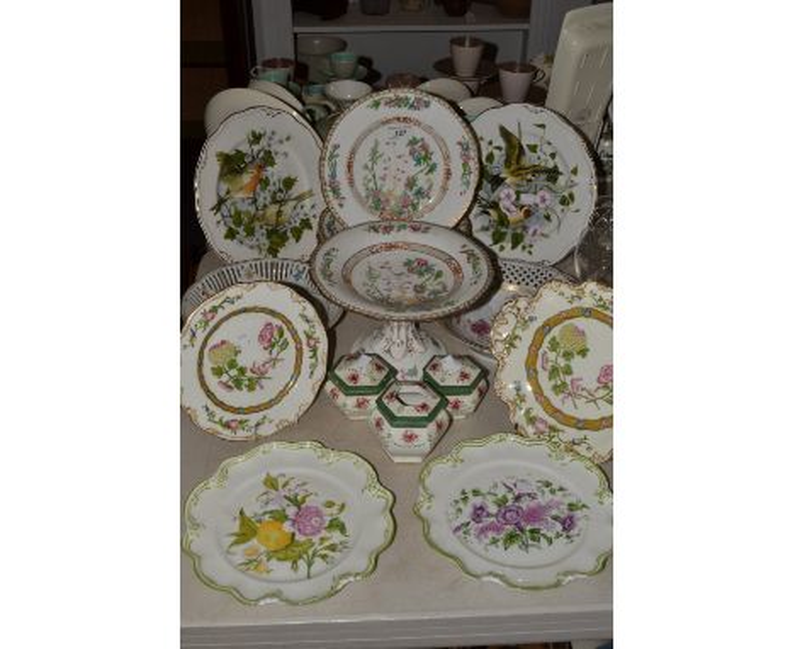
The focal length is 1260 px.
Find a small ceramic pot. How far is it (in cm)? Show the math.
Position in the image: (410, 420)
Edge pixels: (400, 461), (418, 381)
Size in pixels = √((418 − 400)² + (461 − 381)²) = 82 px
True size ≈ 9.7 cm
Distance = focal length × true size / size in pixels = 1260 × 9.7 / 82 = 149.0 cm
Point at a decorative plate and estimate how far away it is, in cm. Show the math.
Position in the image: (287, 524)
Edge pixels: (182, 541), (391, 507)
Size in pixels = √((391 − 182)² + (541 − 507)²) = 212 px
True size ≈ 23.3 cm
Distance = focal length × true size / size in pixels = 1260 × 23.3 / 212 = 138.5 cm
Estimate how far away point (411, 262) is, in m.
1.575
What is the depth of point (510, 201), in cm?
178.9
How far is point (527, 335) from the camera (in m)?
1.533
